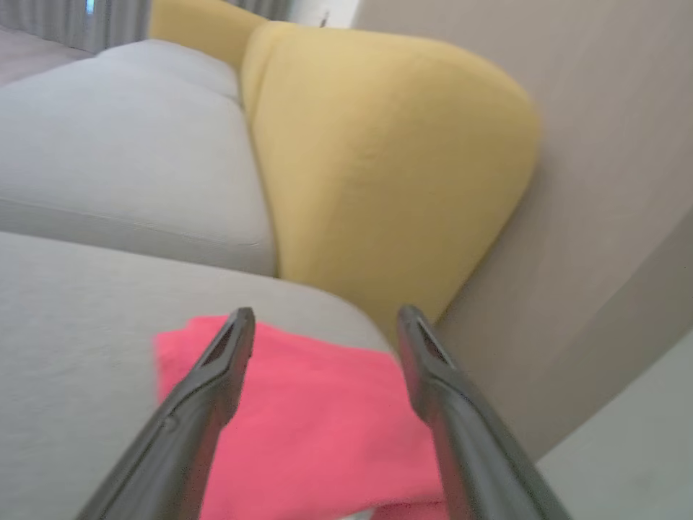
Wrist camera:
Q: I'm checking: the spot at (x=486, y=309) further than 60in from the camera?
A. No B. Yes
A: A
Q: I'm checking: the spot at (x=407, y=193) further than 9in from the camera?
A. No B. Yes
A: B
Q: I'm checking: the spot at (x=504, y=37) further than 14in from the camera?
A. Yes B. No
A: A
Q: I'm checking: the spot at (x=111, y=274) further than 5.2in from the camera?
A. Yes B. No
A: A
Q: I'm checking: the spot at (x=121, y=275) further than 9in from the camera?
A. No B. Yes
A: B
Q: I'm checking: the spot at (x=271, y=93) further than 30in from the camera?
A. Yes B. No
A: A
